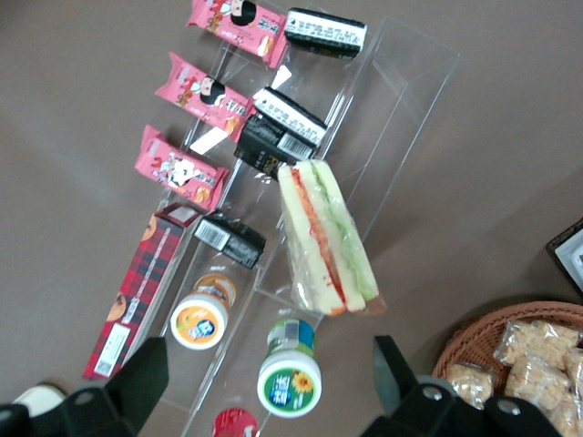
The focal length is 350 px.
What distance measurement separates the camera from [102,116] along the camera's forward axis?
0.484 m

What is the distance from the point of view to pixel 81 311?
1.780ft

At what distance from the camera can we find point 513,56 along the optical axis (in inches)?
17.85

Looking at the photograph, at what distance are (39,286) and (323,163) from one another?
0.495m

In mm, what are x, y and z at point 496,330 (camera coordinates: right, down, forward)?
(293, 164, 509)

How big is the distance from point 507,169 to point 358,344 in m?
0.333

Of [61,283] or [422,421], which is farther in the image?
[61,283]

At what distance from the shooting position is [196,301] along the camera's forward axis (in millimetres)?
346

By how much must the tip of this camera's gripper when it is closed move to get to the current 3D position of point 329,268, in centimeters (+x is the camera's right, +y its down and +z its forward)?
(3.5, -1.6, 11.1)

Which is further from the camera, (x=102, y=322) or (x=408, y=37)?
(x=102, y=322)

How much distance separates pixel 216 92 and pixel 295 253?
0.224 metres

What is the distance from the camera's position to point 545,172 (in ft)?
1.578

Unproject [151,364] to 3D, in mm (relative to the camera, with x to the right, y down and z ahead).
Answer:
(-51, 51, 123)

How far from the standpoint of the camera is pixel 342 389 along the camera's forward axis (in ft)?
1.819

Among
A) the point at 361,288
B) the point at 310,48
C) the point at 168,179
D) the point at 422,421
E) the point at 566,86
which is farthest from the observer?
the point at 566,86

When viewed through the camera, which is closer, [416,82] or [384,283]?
[416,82]

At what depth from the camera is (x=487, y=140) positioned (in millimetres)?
475

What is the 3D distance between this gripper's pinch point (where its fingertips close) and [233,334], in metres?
0.346

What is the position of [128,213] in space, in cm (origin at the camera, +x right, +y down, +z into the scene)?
(-24.3, -0.8, 51.0)

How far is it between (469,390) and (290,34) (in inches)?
20.30

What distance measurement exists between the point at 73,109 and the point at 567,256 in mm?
701

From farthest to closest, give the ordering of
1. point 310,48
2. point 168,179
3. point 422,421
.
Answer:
point 168,179 → point 310,48 → point 422,421

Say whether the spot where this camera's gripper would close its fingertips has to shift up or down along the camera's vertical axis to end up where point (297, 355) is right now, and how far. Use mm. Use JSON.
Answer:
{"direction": "down", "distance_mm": 64}

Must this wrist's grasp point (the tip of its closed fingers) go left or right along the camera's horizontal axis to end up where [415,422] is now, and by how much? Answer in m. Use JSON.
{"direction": "right", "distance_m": 0.038}

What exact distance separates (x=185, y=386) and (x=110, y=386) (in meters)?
0.519

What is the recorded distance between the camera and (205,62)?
1.528 feet

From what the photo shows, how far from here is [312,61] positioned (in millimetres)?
462
